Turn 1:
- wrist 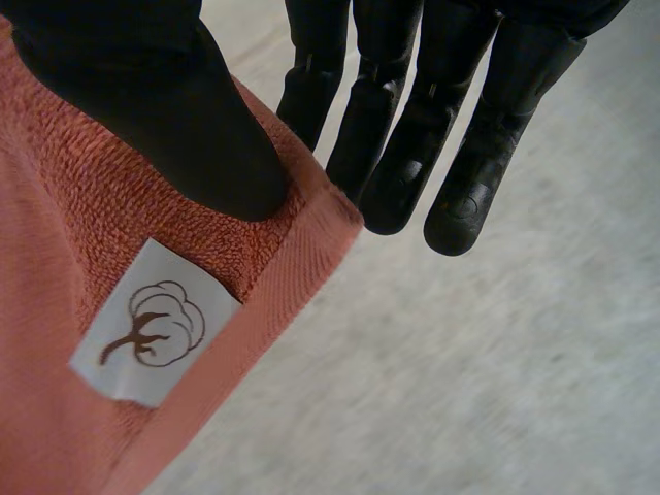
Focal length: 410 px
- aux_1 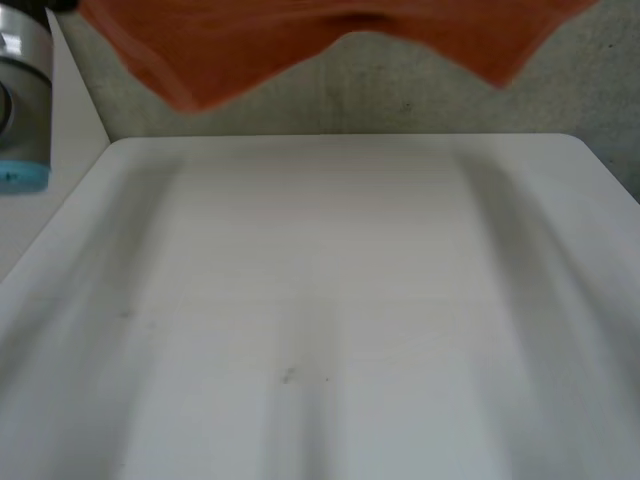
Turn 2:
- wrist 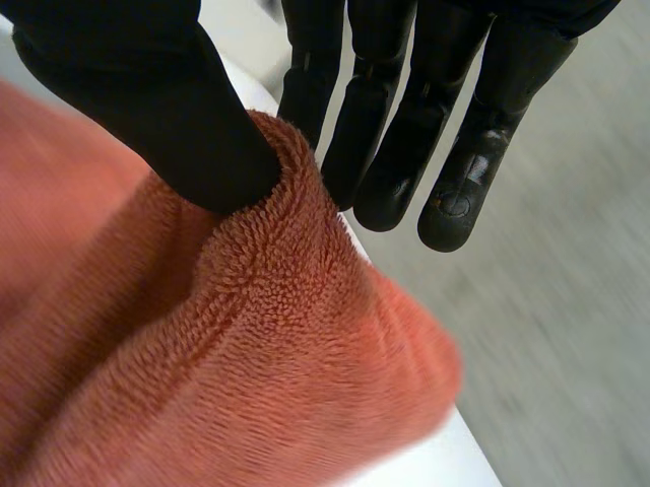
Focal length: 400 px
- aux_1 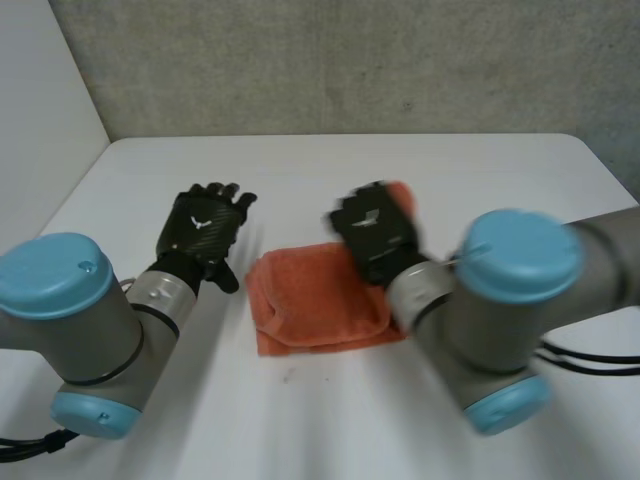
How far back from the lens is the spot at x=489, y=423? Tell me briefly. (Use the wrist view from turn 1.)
It's 0.60 m away.
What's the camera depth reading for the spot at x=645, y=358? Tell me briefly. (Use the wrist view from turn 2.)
The depth is 0.50 m.
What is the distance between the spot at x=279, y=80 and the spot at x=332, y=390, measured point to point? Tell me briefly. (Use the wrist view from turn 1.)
Best guess: 0.50 m.
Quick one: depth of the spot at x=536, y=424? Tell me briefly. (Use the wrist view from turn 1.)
0.62 m, roughly.
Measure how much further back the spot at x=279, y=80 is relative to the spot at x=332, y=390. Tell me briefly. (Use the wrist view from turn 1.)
It's 0.11 m deeper.
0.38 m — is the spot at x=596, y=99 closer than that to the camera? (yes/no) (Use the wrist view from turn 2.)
No.
